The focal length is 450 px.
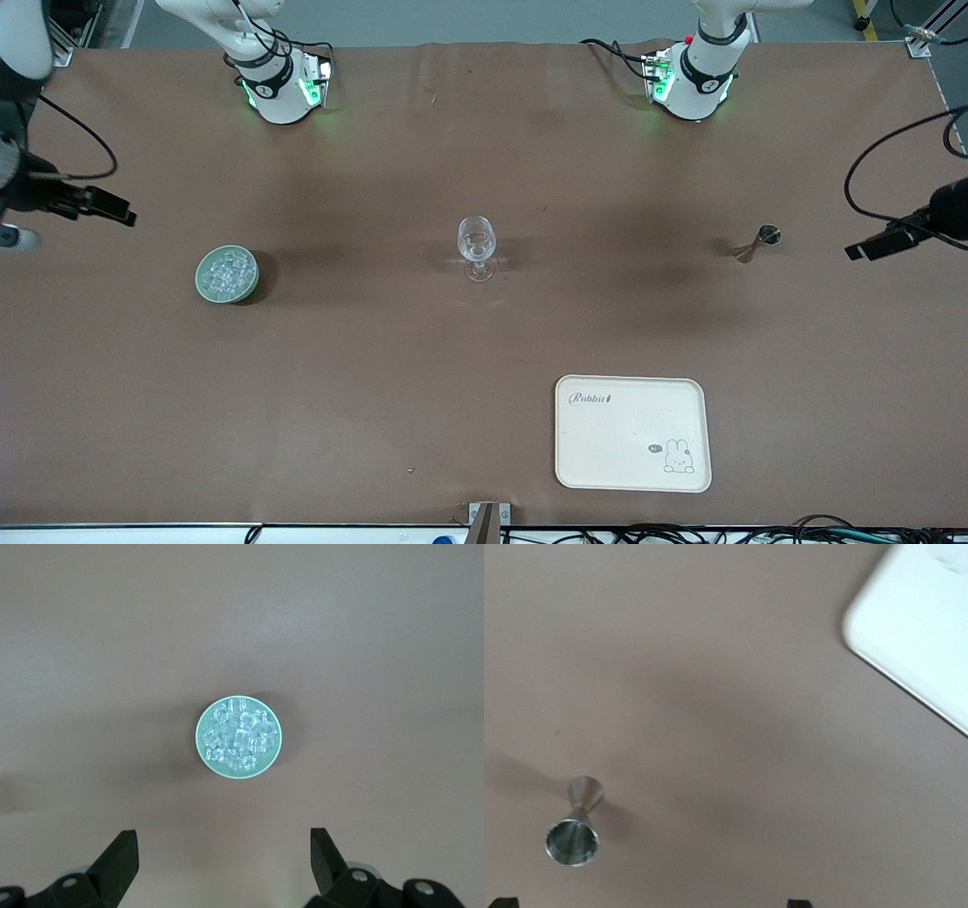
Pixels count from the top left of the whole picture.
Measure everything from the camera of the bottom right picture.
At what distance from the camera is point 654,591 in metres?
0.45

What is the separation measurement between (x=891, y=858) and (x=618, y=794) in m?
0.36

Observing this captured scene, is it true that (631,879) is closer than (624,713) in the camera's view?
No

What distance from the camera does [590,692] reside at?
1.536 ft

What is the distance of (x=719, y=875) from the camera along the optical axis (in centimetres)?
55.8

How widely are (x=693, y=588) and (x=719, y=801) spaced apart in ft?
0.78

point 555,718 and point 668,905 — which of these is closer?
point 555,718

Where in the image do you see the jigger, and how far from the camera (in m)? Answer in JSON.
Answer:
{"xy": [574, 839], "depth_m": 0.403}

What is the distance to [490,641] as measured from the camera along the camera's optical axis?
436mm

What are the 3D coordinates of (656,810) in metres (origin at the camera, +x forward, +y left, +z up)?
(0.519, 0.082, -0.099)

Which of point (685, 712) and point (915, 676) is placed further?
point (915, 676)

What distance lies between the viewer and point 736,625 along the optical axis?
478 mm

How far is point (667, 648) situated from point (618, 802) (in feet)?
0.60

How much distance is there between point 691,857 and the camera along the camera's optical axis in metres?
0.54

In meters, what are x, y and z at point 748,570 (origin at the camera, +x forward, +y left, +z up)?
(0.465, -0.022, 0.155)

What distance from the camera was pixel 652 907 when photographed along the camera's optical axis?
1.820ft

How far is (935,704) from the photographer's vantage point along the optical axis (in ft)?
1.78

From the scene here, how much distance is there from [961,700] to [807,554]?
24.9cm
